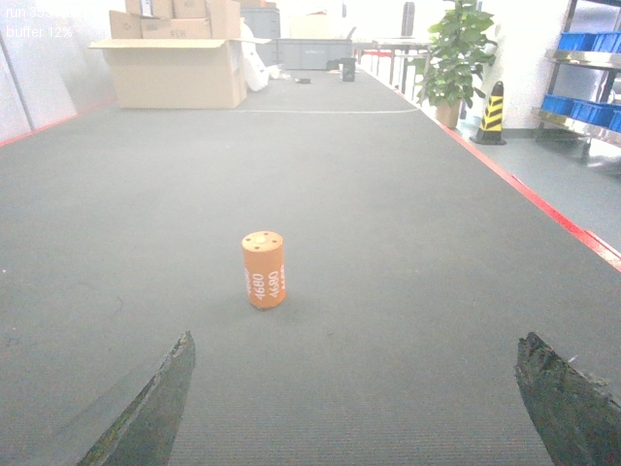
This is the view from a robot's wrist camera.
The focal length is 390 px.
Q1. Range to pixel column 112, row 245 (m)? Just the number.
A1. 0.576

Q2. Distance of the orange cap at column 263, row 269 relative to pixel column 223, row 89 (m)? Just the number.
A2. 1.253

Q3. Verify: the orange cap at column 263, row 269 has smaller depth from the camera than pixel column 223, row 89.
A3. yes

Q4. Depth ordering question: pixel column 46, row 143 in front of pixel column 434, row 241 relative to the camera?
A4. no

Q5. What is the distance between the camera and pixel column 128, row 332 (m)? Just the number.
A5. 0.411

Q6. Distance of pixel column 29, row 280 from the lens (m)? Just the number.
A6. 0.495

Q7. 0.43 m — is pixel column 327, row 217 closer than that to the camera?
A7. no

